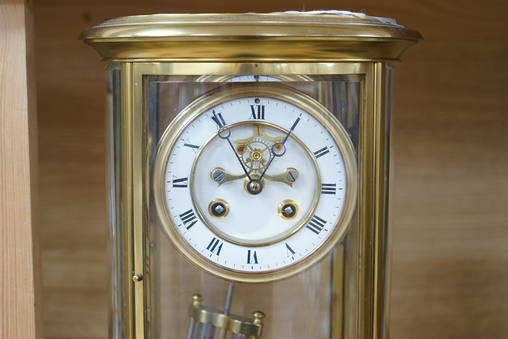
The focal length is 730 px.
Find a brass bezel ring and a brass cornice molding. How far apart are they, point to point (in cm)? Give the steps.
Brass bezel ring: at (275, 94), depth: about 43.0 cm
Brass cornice molding: at (249, 39), depth: about 40.8 cm
Offset in the image plane: about 3.3 cm
Depth offset = 43.0 - 40.8 = 2.2 cm
Total distance = sqrt(offset in the image plane^2 + depth offset^2) = sqrt(3.3^2 + 2.2^2) = 4.0 cm
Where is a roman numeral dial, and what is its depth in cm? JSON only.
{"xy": [237, 165], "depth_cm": 43.2}
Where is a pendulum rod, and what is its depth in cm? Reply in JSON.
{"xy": [228, 298], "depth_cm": 43.8}
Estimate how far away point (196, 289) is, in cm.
43.9
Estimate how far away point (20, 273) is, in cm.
46.2
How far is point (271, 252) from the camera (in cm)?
43.7
